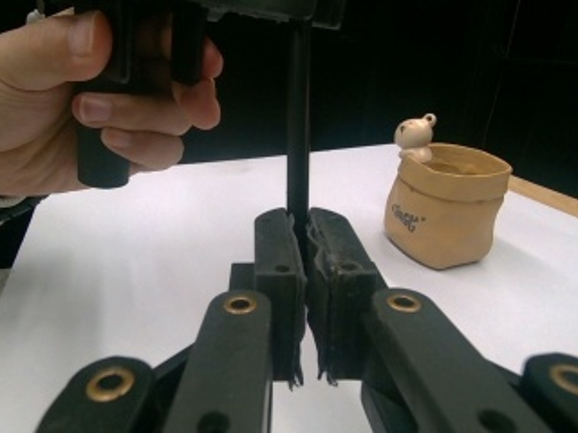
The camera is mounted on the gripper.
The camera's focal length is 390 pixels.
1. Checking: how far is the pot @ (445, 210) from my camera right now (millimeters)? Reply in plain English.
Estimated at 284 millimetres.
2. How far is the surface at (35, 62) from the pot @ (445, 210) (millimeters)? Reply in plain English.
Straight line: 255 millimetres.
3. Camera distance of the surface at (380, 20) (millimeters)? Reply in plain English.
About 1096 millimetres.
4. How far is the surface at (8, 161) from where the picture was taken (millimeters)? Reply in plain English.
Its depth is about 181 millimetres.
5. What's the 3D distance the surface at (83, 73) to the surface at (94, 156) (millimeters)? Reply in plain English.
I get 62 millimetres.
